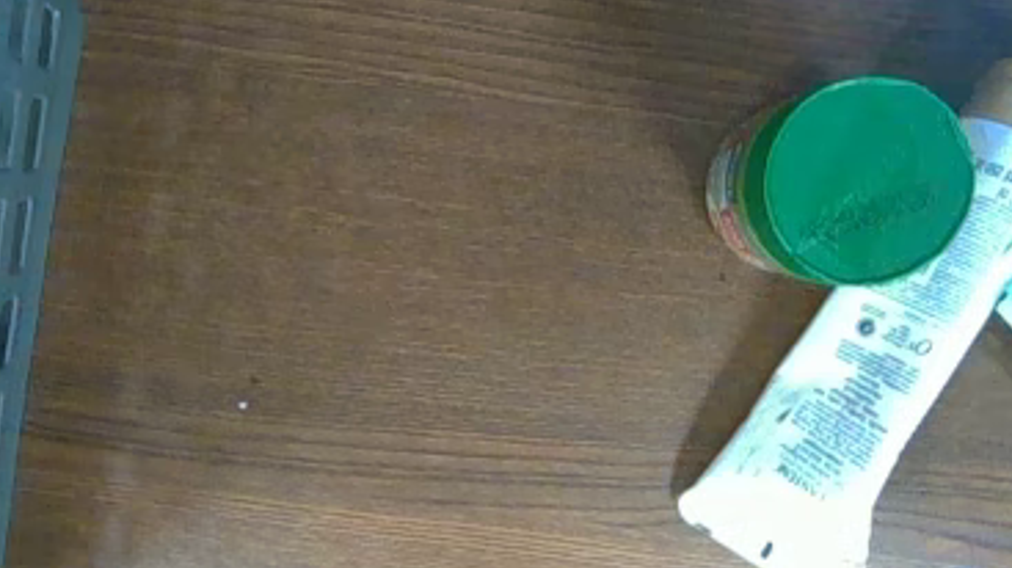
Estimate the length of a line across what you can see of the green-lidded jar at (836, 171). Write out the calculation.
Actual span ≈ 6.2 cm
Edge pixels: (811, 94), (873, 283)
Apparent span = sqrt((873 - 811)^2 + (283 - 94)^2) = 199 px
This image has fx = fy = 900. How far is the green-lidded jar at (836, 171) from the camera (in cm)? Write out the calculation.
Depth = focal length * actual span / apparent span = 900 * 6.2 / 199 = 28.0 cm
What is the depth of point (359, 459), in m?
0.375
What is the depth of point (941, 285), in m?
0.314
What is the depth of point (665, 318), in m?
0.366
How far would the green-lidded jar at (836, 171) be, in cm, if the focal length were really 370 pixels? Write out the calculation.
Depth = focal length * actual span / apparent span = 370 * 6.2 / 199 = 11.5 cm
